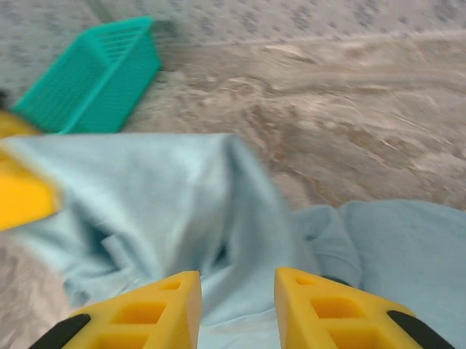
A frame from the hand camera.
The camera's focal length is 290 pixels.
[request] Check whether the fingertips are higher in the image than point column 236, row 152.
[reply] No
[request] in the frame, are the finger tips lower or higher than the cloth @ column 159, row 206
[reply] Lower
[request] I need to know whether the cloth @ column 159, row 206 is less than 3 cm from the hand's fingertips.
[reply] No
